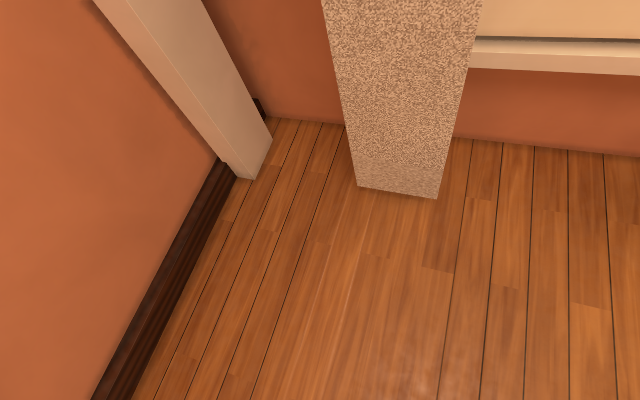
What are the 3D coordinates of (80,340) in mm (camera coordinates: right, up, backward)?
(-776, -455, -1051)

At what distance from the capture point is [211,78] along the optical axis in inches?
46.17

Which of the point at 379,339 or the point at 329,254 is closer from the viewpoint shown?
the point at 379,339

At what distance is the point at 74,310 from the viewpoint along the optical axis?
1.014 m

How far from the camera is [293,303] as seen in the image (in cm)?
126.9

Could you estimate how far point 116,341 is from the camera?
118.5 centimetres

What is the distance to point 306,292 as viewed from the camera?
1.279 meters

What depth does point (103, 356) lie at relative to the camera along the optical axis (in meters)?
1.144

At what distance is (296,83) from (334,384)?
4.050 ft

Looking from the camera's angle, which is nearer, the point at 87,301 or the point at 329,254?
the point at 87,301

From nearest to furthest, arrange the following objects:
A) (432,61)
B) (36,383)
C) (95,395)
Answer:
(432,61) → (36,383) → (95,395)

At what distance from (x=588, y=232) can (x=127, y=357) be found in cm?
172.7

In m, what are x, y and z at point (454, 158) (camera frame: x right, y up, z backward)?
(0.591, 0.182, -1.427)

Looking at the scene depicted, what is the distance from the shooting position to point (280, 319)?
125.0 centimetres

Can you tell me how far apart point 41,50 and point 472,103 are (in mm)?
1382

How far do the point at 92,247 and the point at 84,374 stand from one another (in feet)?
1.449

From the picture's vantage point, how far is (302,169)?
156.3 cm

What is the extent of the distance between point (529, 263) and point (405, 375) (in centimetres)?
59.5

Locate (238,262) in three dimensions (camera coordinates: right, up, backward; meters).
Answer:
(-0.351, -0.270, -1.399)

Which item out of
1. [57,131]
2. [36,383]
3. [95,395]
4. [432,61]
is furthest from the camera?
[95,395]

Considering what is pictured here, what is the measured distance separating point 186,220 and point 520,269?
4.348ft

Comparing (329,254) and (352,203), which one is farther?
(352,203)

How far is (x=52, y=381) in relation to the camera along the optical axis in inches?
38.95
